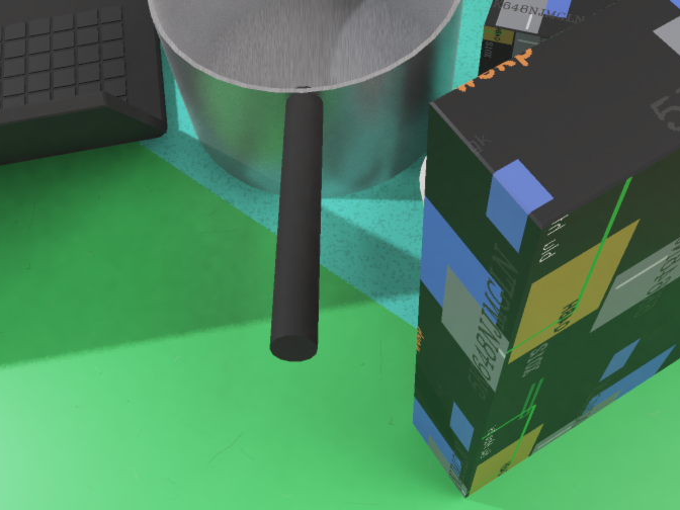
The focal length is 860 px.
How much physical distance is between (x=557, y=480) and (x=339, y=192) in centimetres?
23.0

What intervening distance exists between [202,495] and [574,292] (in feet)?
0.942

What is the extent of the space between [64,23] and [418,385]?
419 mm

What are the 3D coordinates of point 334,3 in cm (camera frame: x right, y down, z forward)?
(-0.4, -19.6, 67.3)

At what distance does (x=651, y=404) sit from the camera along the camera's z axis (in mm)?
508

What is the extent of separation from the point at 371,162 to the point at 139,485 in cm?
24.8

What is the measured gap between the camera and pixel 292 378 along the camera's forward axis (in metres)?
0.528

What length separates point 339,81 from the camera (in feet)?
2.082

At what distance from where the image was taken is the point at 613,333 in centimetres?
37.1

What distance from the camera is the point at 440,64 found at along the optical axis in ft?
1.757

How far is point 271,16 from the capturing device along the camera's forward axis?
0.670 metres

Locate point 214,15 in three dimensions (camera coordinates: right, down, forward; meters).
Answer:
(-0.095, -0.180, 0.646)

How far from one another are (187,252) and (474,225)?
338 millimetres

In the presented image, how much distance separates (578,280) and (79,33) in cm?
50.3

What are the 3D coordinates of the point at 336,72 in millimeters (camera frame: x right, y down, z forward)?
(-3, -135, 639)

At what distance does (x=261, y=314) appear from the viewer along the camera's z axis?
55.0 cm

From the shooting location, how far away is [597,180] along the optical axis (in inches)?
9.26

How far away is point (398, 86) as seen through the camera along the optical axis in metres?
0.511
